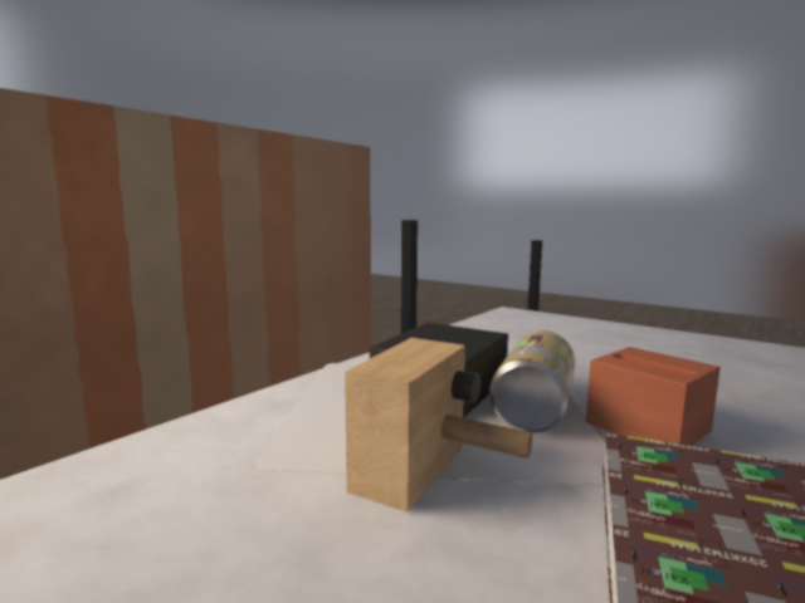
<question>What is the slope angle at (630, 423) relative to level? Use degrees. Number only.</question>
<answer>90</answer>
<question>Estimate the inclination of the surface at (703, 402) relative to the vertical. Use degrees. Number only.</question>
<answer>0</answer>
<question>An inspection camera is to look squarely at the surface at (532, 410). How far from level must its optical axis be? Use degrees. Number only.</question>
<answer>0</answer>
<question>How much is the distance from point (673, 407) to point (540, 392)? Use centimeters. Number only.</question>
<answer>10.2</answer>
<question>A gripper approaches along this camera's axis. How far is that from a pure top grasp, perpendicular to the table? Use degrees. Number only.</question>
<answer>79</answer>
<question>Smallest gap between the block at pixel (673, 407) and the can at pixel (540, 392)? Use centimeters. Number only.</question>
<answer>1.5</answer>
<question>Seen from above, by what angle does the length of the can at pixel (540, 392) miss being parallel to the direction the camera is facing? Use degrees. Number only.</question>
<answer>22</answer>
